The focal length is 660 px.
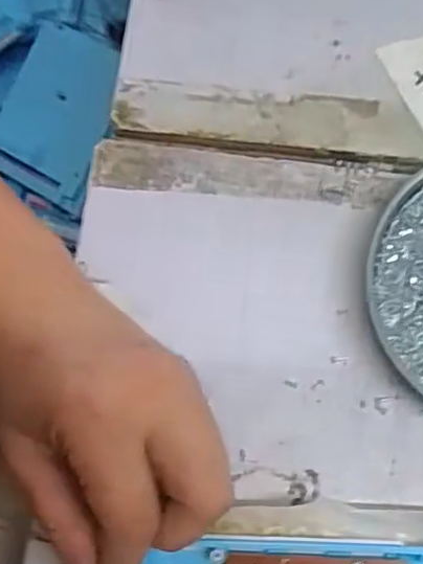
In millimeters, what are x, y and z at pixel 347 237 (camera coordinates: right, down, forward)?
(69, -21, 338)

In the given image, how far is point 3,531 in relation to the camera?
1.196 ft

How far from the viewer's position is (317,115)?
0.358 m

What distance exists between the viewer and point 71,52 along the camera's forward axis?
0.768 meters

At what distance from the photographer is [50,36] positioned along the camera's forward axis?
772 millimetres

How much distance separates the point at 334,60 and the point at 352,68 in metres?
0.011

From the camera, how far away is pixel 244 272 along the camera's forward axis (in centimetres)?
33.9

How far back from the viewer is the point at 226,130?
36.2 centimetres

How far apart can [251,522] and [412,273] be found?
144mm

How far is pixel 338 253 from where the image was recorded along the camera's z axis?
1.100 ft

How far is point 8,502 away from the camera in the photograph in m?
0.372

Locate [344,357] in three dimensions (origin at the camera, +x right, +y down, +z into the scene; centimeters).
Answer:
(6.5, 3.7, 31.5)

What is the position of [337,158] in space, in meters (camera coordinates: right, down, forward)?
(0.067, -0.061, 0.353)

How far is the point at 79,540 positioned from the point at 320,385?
13.0cm

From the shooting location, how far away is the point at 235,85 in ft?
1.214
